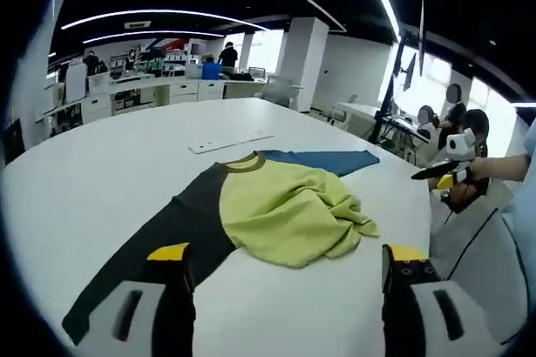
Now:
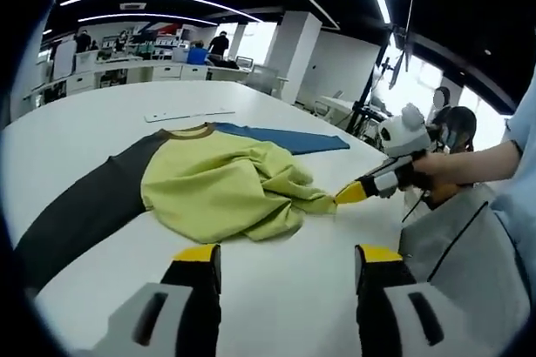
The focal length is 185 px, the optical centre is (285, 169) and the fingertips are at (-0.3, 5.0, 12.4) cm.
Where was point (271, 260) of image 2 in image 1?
[344, 274]
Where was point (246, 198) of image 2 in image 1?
[323, 227]
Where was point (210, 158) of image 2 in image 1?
[278, 193]
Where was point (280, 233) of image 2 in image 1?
[348, 249]
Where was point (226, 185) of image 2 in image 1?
[304, 218]
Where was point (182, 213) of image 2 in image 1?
[272, 246]
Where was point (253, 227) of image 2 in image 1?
[331, 249]
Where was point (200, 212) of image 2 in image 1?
[287, 243]
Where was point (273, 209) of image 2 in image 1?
[343, 232]
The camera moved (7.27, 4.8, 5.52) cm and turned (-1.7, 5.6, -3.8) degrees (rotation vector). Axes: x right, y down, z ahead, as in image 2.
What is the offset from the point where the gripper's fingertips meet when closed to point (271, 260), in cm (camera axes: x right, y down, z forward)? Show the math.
In image 1: (344, 274)
Lens distortion: too large to triangulate
Depth ~ 18.3 cm
Right of the camera ~ -1.5 cm
Down from the camera ~ 10.0 cm
Offset = (right, down, depth) - fingertips = (-1.5, 10.0, 18.3) - (-0.3, 5.0, 12.4) = (-1.2, 5.0, 5.9) cm
Between the fingers? no
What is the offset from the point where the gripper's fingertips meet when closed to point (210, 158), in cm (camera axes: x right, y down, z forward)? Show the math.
In image 1: (278, 193)
Lens distortion: too large to triangulate
Depth ~ 28.0 cm
Right of the camera ~ -12.1 cm
Down from the camera ~ -1.7 cm
Offset = (right, down, depth) - fingertips = (-12.1, -1.7, 28.0) - (-0.3, 5.0, 12.4) = (-11.8, -6.7, 15.6) cm
Between the fingers? no
